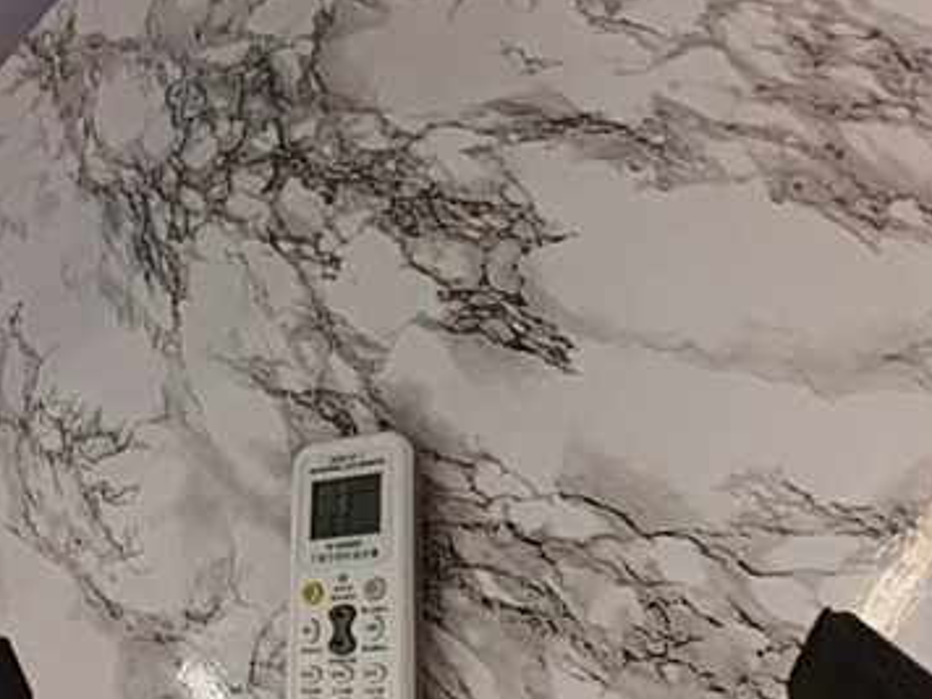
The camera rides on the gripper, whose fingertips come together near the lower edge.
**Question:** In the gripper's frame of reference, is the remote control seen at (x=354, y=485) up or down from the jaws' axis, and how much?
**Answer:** Down 13.5 centimeters.

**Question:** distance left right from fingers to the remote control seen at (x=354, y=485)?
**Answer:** Left 1.7 centimeters.

